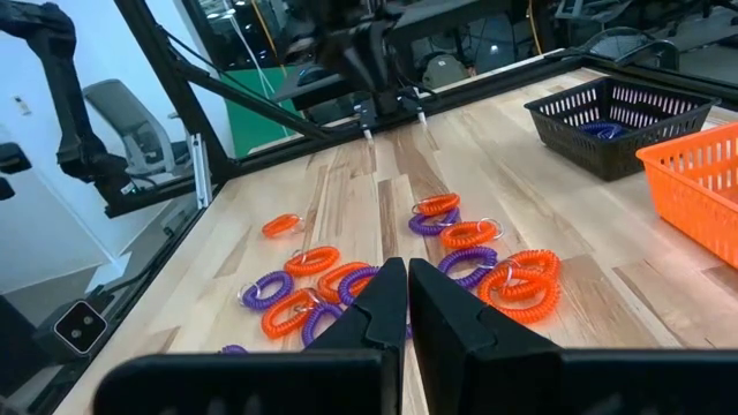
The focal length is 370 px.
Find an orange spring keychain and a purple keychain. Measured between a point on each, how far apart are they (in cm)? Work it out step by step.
Orange spring keychain: pixel (306, 264), depth ≈ 40.6 cm
Purple keychain: pixel (475, 253), depth ≈ 32.9 cm
Difference in the image plane ≈ 16.4 cm
Depth difference = 40.6 − 32.9 = 7.7 cm
Total distance = √(difference in the image plane² + depth difference²) = √(16.4² + 7.7²) = 18.1 cm
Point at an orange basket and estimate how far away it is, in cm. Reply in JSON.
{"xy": [690, 163], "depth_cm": 29.4}
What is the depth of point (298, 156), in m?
0.761
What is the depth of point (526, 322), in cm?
25.9
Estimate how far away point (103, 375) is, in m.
0.357
